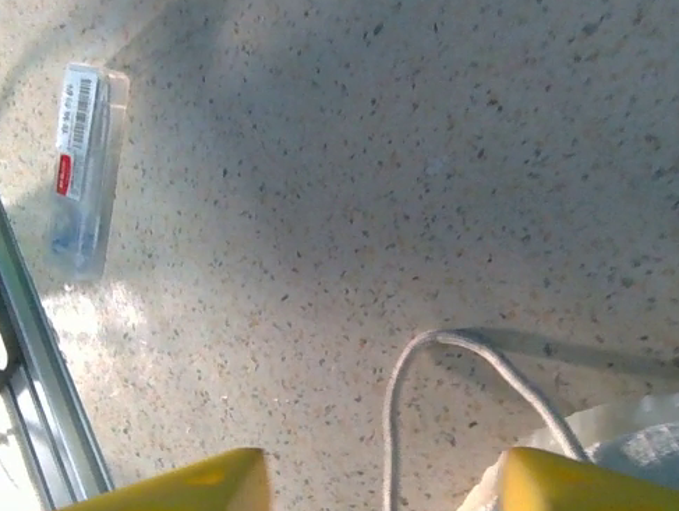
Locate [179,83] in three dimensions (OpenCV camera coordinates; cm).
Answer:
(-8.6, -9.3, 30.5)

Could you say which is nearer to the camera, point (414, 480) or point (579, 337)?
point (579, 337)

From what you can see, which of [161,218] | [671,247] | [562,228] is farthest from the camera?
[161,218]

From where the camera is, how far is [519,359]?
0.194 meters

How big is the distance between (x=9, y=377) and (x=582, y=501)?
45.4 centimetres

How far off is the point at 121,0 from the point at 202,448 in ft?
0.864

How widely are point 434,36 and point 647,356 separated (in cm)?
14.2

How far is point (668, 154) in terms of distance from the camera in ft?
0.545

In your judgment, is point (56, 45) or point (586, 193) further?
point (56, 45)

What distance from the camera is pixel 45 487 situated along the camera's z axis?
0.394 m

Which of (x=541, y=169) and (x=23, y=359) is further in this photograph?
(x=23, y=359)

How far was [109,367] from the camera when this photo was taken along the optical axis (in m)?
0.346

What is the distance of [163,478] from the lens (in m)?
0.081

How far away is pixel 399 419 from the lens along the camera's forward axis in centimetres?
22.4

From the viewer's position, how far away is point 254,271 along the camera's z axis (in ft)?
0.892

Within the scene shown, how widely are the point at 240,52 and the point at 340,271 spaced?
12.3 centimetres

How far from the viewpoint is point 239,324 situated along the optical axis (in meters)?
0.279

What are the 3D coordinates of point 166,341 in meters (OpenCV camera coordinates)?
(-0.097, 0.048, 0.313)

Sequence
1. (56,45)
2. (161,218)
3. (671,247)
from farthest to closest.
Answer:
(56,45)
(161,218)
(671,247)

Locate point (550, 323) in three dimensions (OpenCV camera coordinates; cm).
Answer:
(7.5, 2.4, 18.8)

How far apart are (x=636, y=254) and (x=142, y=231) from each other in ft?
0.854

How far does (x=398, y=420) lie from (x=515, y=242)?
0.089 m

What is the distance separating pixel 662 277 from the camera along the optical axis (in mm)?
167
